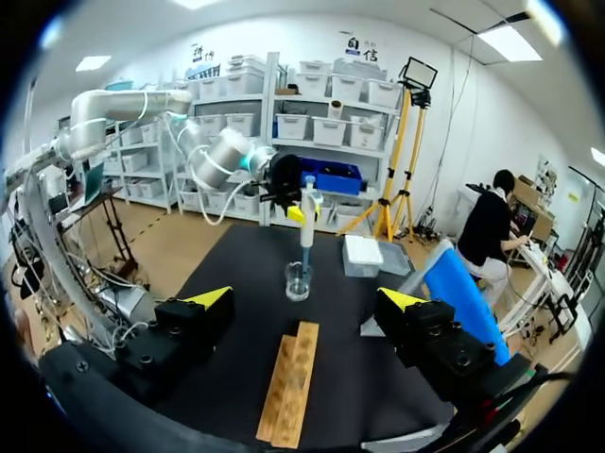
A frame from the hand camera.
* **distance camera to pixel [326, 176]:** 1.74 m
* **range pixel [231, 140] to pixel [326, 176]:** 1.37 m
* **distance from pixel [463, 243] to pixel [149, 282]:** 2.58 m
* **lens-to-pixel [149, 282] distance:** 1.24 m
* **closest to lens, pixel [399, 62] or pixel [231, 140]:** pixel [231, 140]
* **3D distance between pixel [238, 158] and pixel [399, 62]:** 2.30 m
